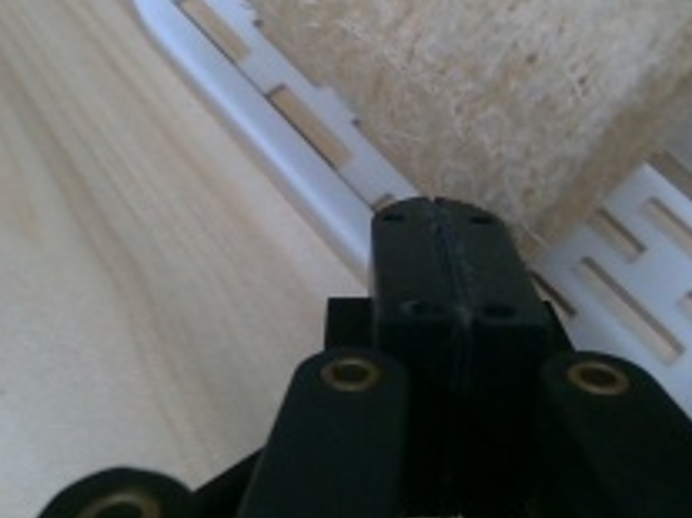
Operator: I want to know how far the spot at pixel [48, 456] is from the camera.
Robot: ~12.0cm.
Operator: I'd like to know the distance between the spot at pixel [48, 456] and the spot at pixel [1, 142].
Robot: ~6.2cm.
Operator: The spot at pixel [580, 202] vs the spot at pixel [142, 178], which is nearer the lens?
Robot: The spot at pixel [580, 202].
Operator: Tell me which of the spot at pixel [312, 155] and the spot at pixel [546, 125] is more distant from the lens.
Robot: The spot at pixel [312, 155].
